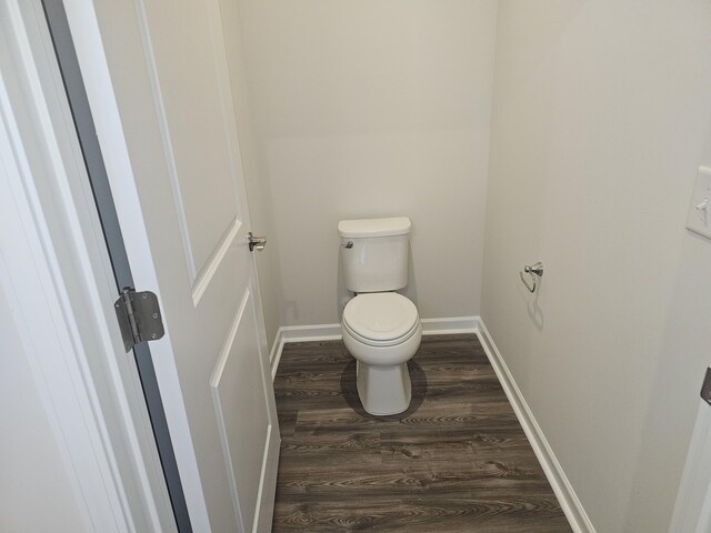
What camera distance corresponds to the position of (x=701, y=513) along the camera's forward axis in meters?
0.76

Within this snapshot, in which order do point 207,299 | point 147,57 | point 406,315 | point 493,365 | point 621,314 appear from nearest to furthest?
point 147,57 → point 207,299 → point 621,314 → point 406,315 → point 493,365

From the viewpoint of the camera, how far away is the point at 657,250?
3.43ft

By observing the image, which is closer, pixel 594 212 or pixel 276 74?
pixel 594 212

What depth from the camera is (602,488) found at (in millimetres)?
1354

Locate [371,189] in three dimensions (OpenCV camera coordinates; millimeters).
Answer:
(82, -391, 2352)

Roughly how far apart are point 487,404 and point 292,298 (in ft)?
3.79

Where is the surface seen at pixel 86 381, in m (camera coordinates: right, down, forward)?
(-0.38, 0.16, 0.66)

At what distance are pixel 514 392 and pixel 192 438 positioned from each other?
5.23ft

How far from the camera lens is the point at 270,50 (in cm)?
211

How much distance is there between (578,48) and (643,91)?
375 mm

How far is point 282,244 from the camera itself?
2459 millimetres

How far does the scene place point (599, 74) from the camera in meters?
1.25

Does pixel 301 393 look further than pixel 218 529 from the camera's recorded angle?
Yes

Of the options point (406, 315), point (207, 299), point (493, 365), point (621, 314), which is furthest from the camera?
point (493, 365)

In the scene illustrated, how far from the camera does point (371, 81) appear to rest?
2.16 m

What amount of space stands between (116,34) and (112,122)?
0.41 ft

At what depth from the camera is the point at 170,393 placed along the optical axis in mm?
829

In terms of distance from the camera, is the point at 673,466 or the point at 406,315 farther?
the point at 406,315

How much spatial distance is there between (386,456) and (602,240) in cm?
117

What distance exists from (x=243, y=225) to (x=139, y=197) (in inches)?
28.5

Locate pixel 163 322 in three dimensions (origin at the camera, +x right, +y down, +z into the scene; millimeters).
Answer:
(-323, 95, 783)

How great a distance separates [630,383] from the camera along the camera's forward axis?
1.18 m
